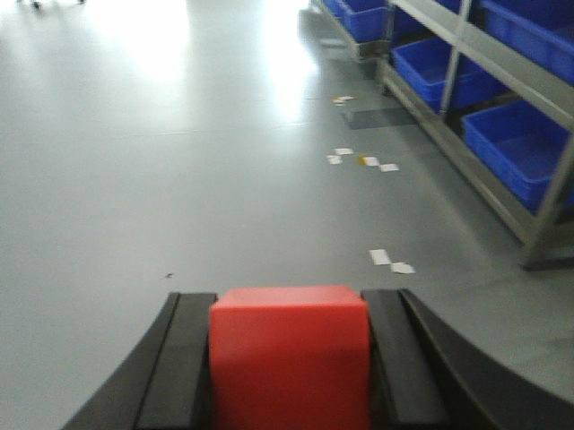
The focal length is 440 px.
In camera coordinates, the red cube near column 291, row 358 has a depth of 0.3 ft.
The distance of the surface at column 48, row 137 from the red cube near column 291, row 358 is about 7.4 ft.
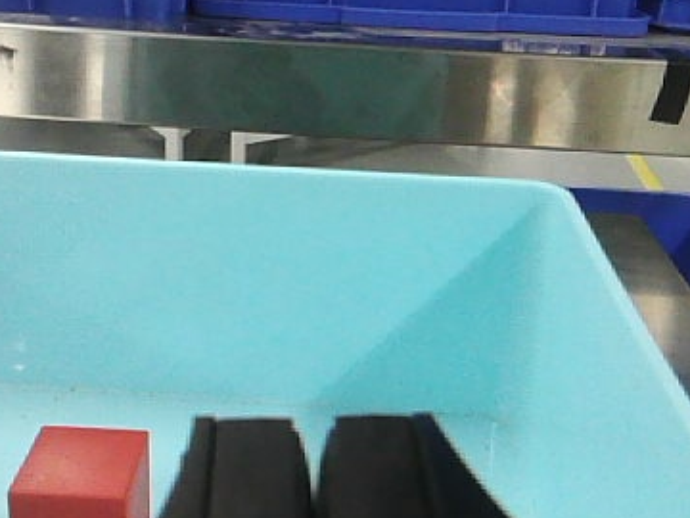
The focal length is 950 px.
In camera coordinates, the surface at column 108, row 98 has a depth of 1.9 ft.
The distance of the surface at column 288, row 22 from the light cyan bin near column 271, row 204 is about 1.3 ft.
